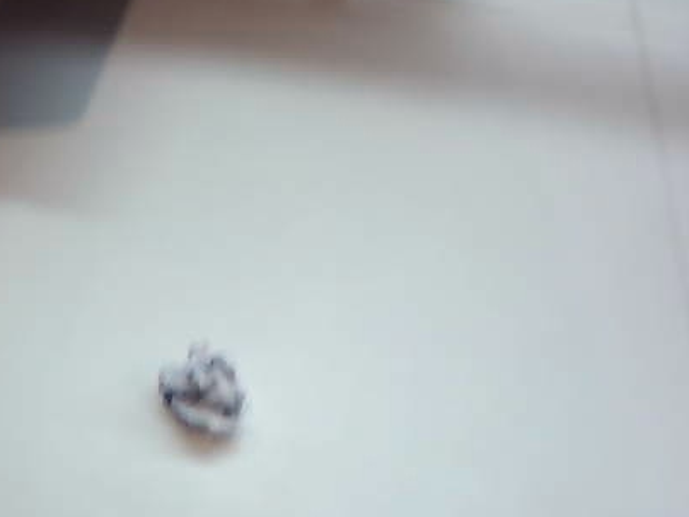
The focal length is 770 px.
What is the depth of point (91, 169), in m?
0.40
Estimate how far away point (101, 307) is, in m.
0.35
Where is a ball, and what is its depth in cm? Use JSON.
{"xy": [200, 391], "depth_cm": 30.5}
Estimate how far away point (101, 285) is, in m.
0.35
